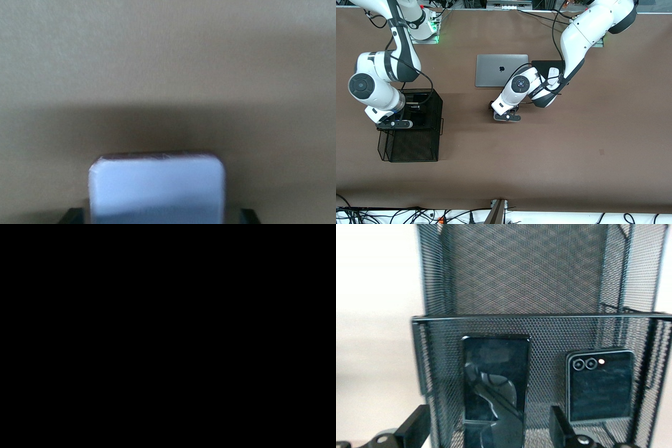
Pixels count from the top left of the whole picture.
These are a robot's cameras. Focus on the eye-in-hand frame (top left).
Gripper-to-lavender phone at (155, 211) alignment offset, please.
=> left: 0.2 cm and up: 1.4 cm
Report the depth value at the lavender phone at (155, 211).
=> 13.8 cm
